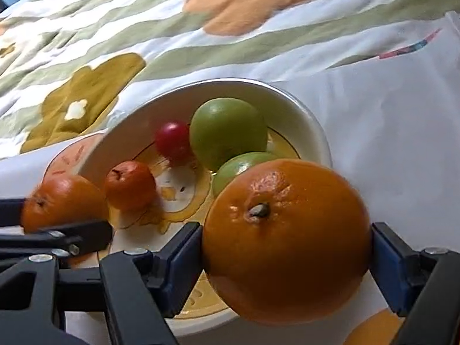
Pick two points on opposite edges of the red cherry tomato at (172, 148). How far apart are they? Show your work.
Physical size ≈ 3.2 cm
Edge pixels: (169, 122), (175, 163)
Apparent size = √((175 − 169)² + (163 − 122)²) = 41 px
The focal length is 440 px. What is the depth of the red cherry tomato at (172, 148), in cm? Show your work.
Distance = focal length × physical size / apparent size = 440 × 3.2 / 41 = 34.3 cm
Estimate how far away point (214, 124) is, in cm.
28.4
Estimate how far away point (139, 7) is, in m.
0.930
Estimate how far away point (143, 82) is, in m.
0.731
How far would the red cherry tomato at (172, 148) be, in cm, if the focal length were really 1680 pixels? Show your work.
Distance = focal length × physical size / apparent size = 1680 × 3.2 / 41 = 131.1 cm
